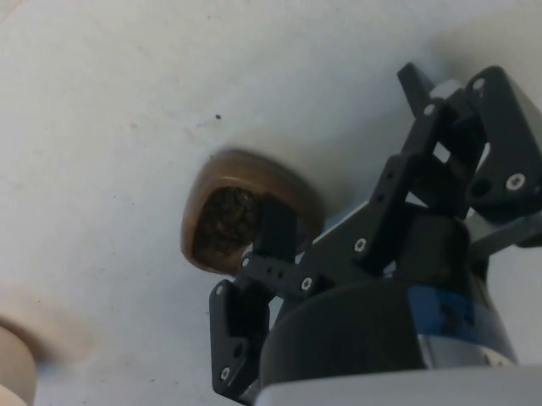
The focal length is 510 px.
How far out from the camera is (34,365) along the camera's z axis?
447 mm

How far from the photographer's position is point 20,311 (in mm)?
425

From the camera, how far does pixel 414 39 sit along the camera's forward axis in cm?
22.3

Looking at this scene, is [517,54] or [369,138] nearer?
[517,54]

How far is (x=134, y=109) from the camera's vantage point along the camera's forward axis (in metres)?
0.267

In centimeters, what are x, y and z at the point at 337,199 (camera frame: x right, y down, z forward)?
(3.7, -0.7, 29.6)

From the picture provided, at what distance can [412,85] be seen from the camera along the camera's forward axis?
22.2 cm

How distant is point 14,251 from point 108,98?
0.547 feet

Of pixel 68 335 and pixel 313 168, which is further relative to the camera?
pixel 68 335

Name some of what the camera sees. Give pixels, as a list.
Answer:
- cup [246,222]

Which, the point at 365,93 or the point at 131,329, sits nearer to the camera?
the point at 365,93

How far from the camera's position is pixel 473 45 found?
22.2 cm

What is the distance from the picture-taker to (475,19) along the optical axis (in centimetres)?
21.4

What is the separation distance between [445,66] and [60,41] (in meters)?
0.177

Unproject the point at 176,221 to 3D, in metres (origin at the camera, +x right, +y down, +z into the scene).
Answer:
(-0.061, 0.006, 0.325)

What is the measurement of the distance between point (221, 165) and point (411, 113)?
0.099 m

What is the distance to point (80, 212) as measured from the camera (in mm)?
330
